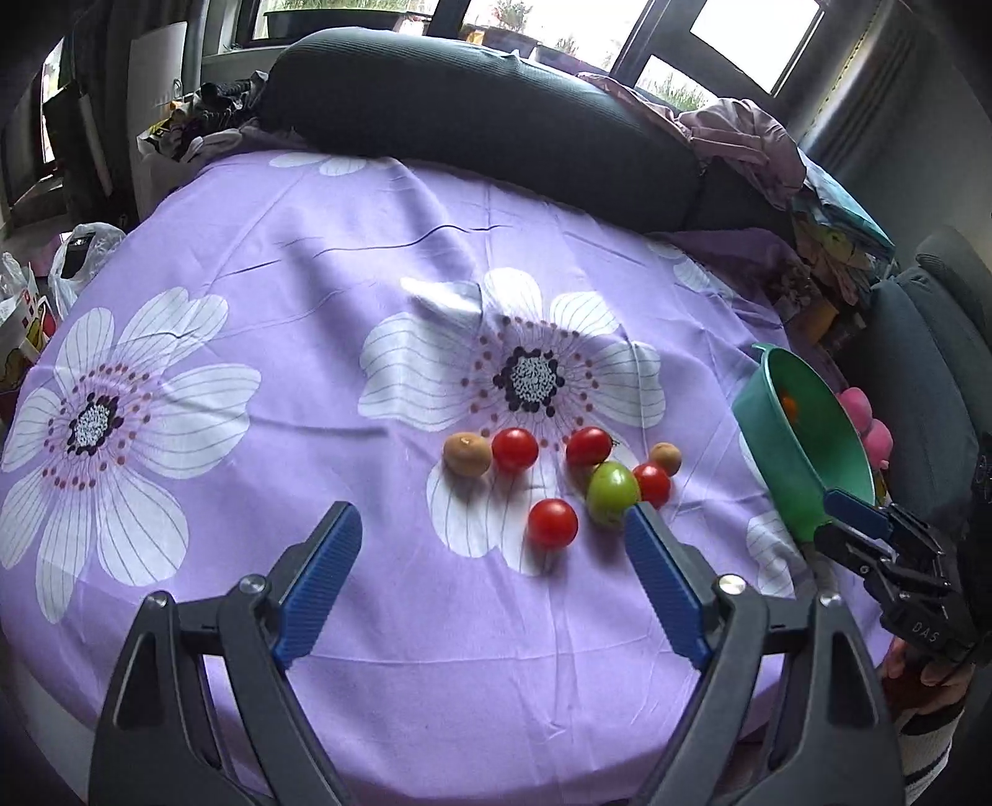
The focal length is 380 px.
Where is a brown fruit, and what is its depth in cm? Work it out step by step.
Position in the image: (466, 454)
Edges: (442, 454), (491, 454)
Size in the image = 491 - 442 = 49 px
Physical size ≈ 2.7 cm
Depth = focal length * physical size / size in the image = 380 * 2.7 / 49 = 20.9 cm
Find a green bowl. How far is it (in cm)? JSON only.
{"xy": [797, 477], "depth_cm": 22.2}
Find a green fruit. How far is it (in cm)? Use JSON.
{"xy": [614, 491], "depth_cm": 21.1}
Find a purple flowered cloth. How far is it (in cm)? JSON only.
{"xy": [280, 348], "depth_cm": 21.8}
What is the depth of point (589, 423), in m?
0.265
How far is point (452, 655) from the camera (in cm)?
13.5
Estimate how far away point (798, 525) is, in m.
0.234
